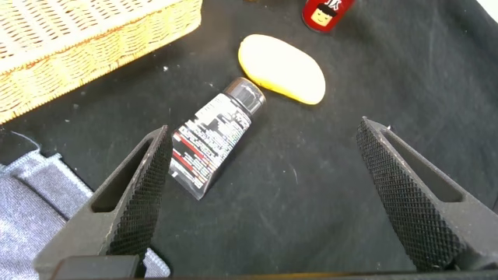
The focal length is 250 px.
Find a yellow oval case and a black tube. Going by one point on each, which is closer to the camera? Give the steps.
Yellow oval case: at (281, 68), depth ≈ 30.0 cm
Black tube: at (216, 135), depth ≈ 26.2 cm
Compare the depths: 26.2 < 30.0
Closer to the camera: black tube
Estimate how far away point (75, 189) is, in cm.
22.9
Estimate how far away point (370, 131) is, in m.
0.11
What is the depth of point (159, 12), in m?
0.26
